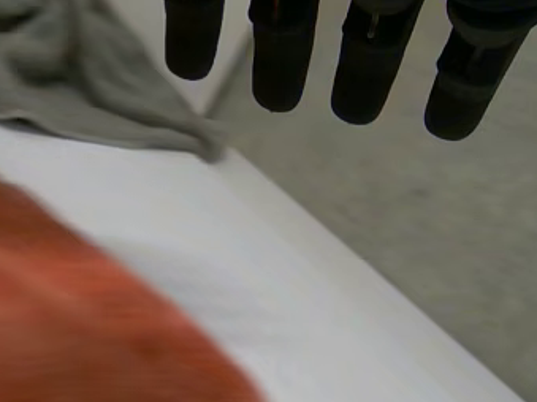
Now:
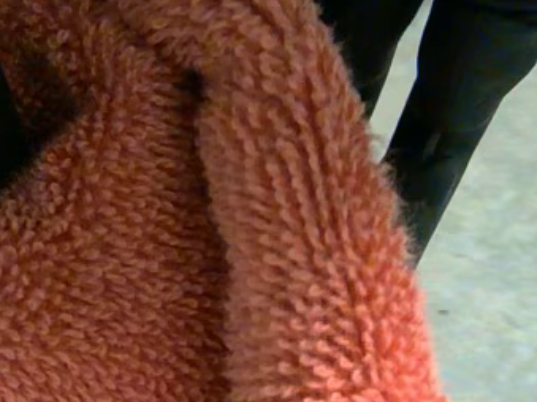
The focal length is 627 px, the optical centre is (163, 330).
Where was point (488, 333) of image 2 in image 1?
[463, 202]
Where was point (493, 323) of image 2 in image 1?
[466, 192]
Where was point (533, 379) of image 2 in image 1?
[510, 234]
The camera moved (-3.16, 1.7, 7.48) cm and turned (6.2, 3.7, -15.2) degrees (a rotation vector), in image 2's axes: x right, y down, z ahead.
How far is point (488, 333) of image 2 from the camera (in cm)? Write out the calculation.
In image 1: (463, 202)
Lens distortion: small
Without the rotation = (463, 202) rotated by (-6.2, -3.7, 15.2) degrees = (426, 348)
Parallax in x = 426 - 488 = -62 px
Pixels from centre = 426 - 163 = 263 px
Depth = (focal length * move right - pixels from centre * move ahead) / parallax = (627 * (-3.16) - 263 * 7.48) / (-62) = (-1981.32 - 1967.24) / (-62) = -3948.56 / (-62) = 63.7 cm
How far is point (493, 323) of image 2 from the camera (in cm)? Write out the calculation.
In image 1: (466, 192)
Lens distortion: small
Without the rotation = (466, 192) rotated by (-6.2, -3.7, 15.2) degrees = (430, 339)
Parallax in x = 430 - 493 = -63 px
Pixels from centre = 430 - 163 = 267 px
Depth = (focal length * move right - pixels from centre * move ahead) / parallax = (627 * (-3.16) - 267 * 7.48) / (-63) = (-1981.32 - 1997.16) / (-63) = -3978.48 / (-63) = 63.2 cm
